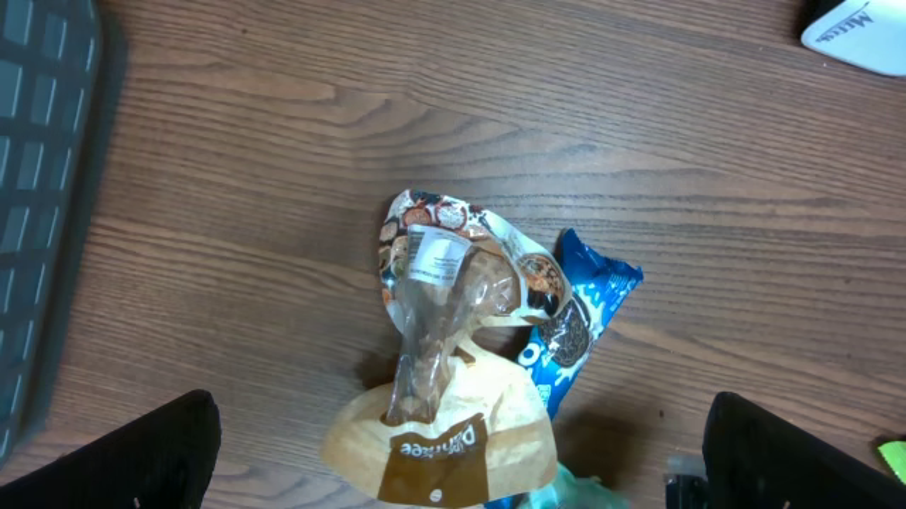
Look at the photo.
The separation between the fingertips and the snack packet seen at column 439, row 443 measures 21.3 cm.
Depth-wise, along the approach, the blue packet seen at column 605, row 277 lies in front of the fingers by 19.2 cm.
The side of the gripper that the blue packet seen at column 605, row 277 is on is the right.
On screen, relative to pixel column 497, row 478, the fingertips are higher.
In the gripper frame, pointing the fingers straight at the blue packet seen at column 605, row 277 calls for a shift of 9.8 cm right and 7.2 cm down.
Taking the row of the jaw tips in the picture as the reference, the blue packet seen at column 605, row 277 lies above it.
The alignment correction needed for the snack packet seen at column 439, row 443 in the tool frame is 0.9 cm left and 16.2 cm down.
